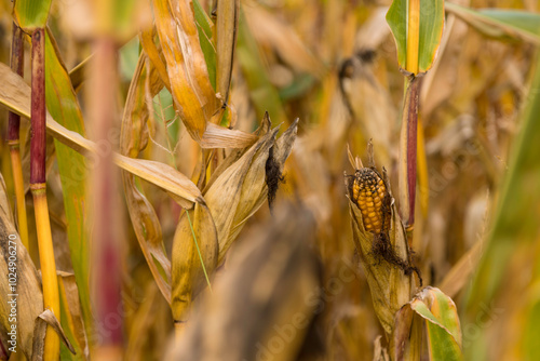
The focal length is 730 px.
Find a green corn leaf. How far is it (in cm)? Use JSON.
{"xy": [69, 168], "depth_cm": 91.6}
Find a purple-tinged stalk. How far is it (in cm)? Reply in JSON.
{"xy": [16, 139], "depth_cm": 86.9}
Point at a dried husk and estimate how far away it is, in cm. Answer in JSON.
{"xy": [224, 212], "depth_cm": 80.5}
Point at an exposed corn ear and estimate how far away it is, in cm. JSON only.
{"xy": [380, 242], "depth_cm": 83.9}
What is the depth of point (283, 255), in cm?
54.3
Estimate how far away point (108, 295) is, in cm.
54.9
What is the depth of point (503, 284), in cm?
55.0
